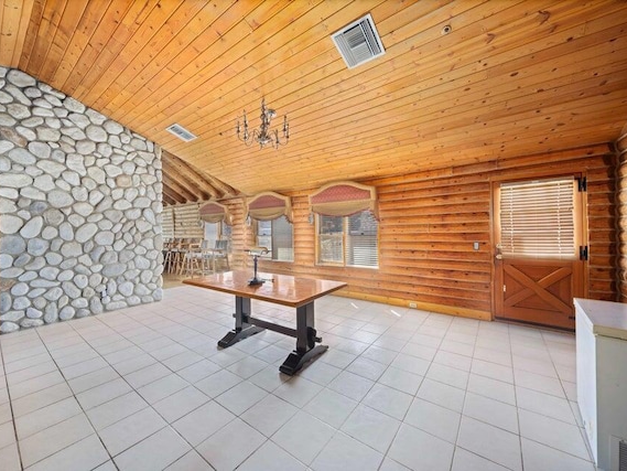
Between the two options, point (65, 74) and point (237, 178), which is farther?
point (237, 178)

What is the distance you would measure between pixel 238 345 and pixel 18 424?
1.77m

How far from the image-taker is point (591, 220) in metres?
3.33

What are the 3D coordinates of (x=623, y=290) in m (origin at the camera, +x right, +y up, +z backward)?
(3.54, -0.63, -3.10)

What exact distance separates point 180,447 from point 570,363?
361cm

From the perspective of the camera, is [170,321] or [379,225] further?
[379,225]

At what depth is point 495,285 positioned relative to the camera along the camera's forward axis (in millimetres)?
3958

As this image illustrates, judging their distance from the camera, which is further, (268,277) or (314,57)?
(268,277)

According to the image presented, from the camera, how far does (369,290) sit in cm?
515

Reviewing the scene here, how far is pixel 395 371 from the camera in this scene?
2.65 metres

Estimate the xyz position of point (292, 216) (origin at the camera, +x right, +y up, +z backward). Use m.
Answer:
(-0.49, 0.44, -6.18)

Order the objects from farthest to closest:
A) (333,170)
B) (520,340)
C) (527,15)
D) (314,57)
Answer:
(333,170)
(520,340)
(314,57)
(527,15)

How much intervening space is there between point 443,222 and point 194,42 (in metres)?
4.05

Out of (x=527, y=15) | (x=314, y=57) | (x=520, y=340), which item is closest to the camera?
(x=527, y=15)

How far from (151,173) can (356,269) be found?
14.4ft

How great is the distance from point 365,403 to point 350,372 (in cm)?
47

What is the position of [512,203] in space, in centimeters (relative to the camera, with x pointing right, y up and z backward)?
(283, 46, -383)

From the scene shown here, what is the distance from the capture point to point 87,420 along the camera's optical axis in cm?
196

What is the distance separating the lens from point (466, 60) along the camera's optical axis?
2441 mm

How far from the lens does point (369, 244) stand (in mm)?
5246

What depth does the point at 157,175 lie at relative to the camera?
522 cm

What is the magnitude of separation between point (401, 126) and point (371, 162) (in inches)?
40.5

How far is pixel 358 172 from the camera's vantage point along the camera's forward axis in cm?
488
